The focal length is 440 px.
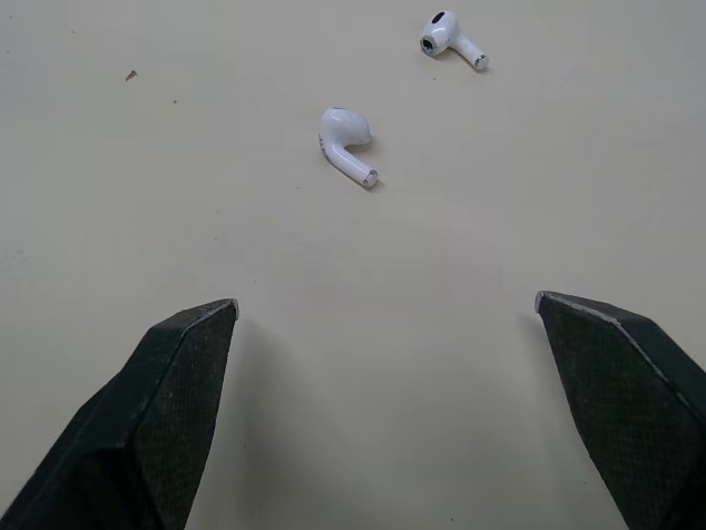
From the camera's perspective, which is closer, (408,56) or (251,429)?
(251,429)

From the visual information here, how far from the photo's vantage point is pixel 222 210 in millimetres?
131

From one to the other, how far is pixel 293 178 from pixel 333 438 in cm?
7.9

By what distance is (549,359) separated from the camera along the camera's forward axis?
10.3 cm

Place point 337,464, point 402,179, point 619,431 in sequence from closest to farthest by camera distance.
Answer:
1. point 619,431
2. point 337,464
3. point 402,179

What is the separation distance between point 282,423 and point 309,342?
2.0 centimetres

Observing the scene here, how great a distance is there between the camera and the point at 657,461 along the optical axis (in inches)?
2.45

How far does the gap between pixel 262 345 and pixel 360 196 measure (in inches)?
2.16

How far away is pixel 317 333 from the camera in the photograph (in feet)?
0.357

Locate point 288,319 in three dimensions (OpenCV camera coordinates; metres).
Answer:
(-0.016, 0.014, 0.111)

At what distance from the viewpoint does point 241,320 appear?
0.110 meters

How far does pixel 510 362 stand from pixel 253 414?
0.200ft

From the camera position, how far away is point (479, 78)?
0.167 metres

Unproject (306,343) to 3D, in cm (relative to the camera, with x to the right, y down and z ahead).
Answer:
(-1.1, 1.9, 10.7)

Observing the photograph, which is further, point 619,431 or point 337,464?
point 337,464

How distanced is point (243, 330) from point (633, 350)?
83mm

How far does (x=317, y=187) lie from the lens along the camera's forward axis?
0.446ft

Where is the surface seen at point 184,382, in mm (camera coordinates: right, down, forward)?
(-27, 19, 70)

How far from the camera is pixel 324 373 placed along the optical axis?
0.339ft

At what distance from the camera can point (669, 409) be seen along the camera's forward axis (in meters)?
0.060

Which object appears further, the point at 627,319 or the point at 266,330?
the point at 266,330

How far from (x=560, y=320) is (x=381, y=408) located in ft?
0.143

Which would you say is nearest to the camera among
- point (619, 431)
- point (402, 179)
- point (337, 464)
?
point (619, 431)
